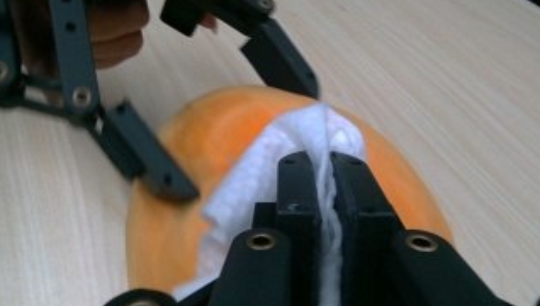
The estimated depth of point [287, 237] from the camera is 0.07 meters.
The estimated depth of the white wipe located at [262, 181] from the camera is 0.10 meters.
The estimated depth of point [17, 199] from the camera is 0.21 meters.
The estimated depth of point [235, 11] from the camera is 0.16 meters.
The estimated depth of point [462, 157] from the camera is 0.27 meters.
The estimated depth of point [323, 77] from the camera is 0.31 meters.
